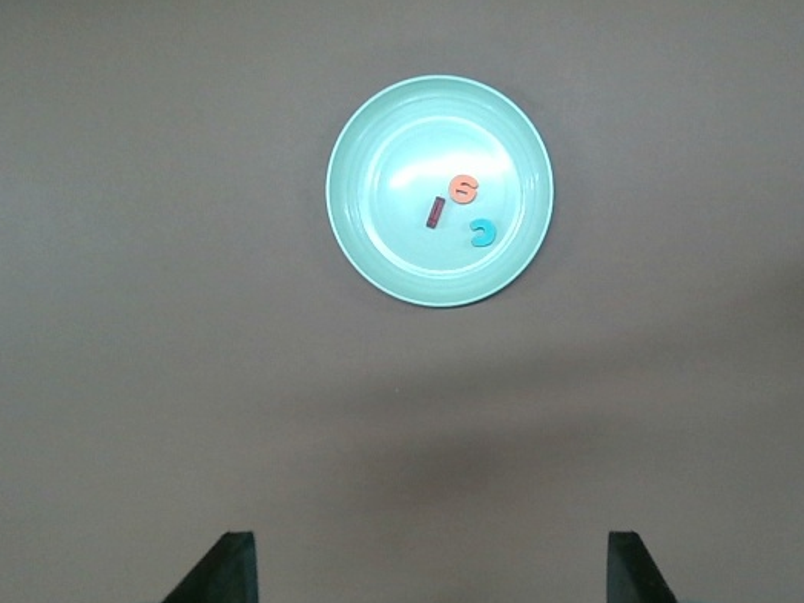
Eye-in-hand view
<question>I'm wondering whether the green plate at pixel <369, 238> is less wide than 450 mm.
A. No
B. Yes</question>
<answer>B</answer>
